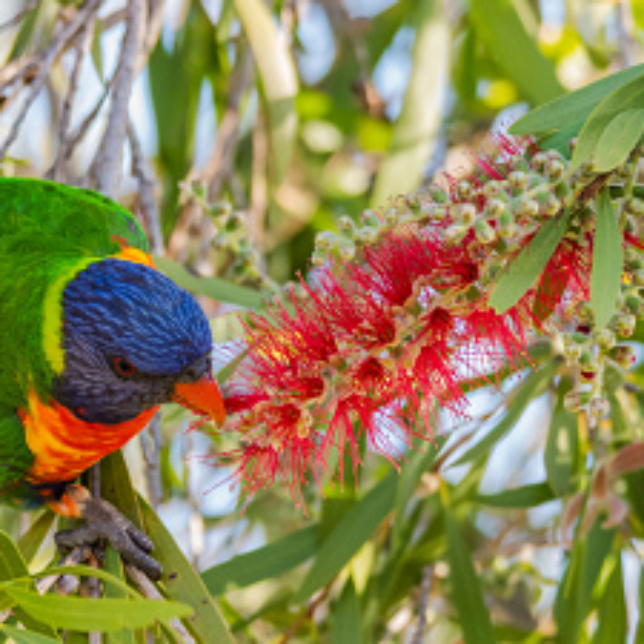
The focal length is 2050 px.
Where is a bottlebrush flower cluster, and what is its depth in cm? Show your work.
Location: (425, 316)
Opposite edges: (230, 425), (636, 196)
Size in the image = √((636 − 230)² + (425 − 196)²) = 466 px
True size ≈ 14.7 cm
Depth = focal length × true size ÷ size in the image = 2050 × 14.7 ÷ 466 = 64.7 cm
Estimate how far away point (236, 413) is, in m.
0.702
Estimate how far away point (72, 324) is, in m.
0.717
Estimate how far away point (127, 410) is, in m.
0.720
